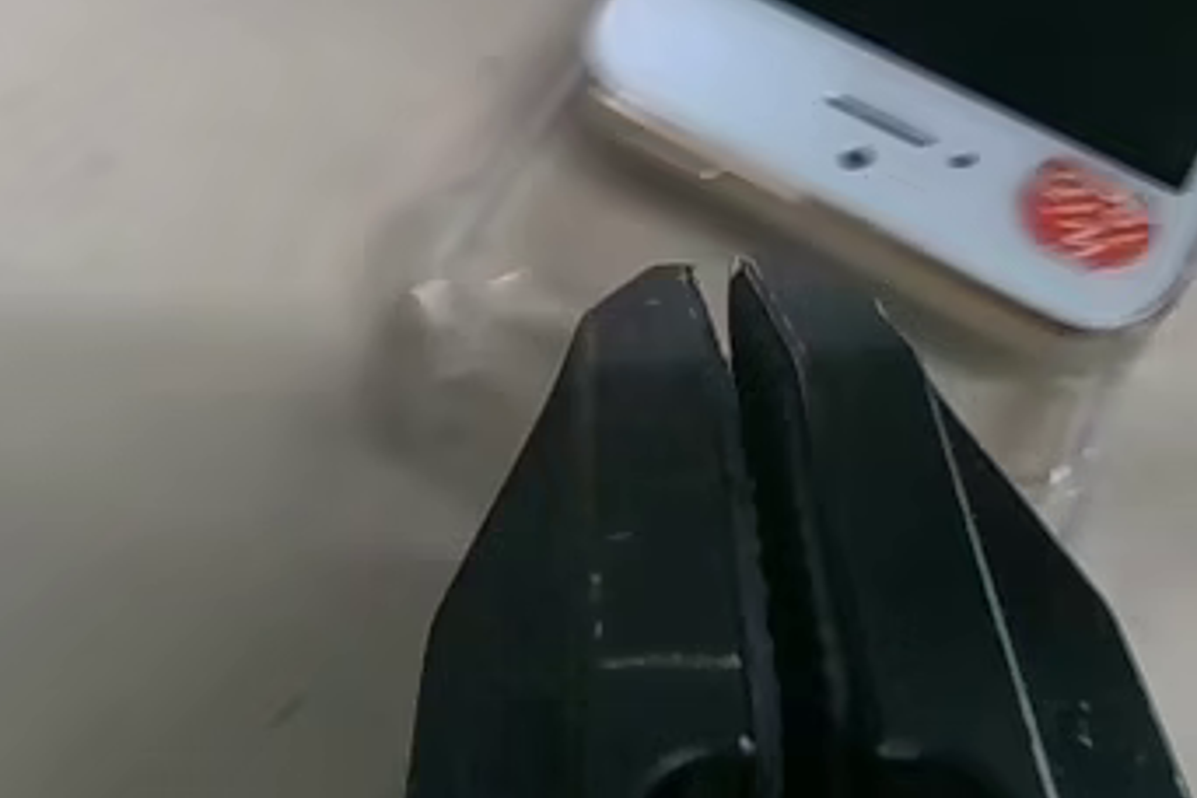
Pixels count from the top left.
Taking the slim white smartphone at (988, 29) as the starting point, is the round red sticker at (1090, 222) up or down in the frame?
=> Down.
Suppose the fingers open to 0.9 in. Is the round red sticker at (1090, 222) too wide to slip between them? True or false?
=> False.
